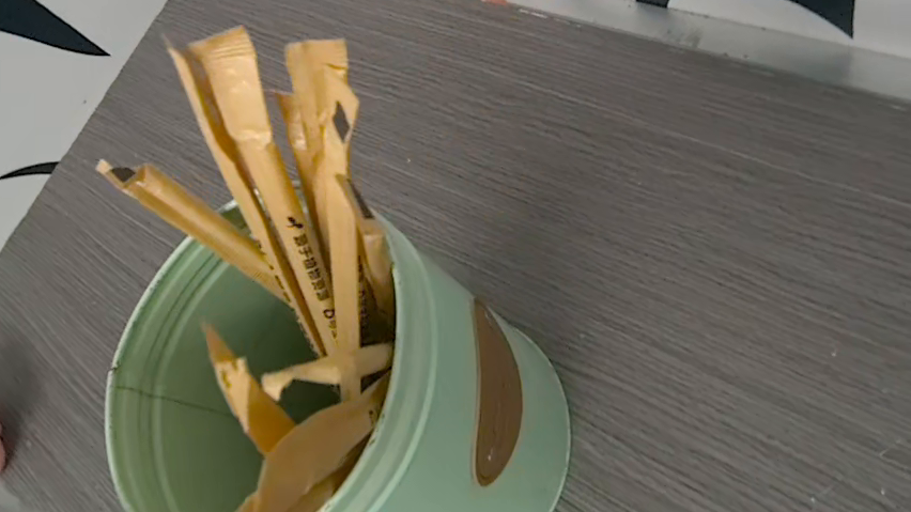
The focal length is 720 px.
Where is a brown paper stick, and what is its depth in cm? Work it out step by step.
Pixel: (226, 57)
Opposite edges: (217, 36), (335, 332)
Span in the image = sqrt((335 - 217)^2 + (332 - 36)^2) = 319 px
Actual span: about 8.0 cm
Distance from the camera = focal length * actual span / span in the image = 720 * 8.0 / 319 = 18.1 cm
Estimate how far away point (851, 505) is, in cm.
27.0
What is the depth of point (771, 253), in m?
0.321
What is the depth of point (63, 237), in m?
0.516
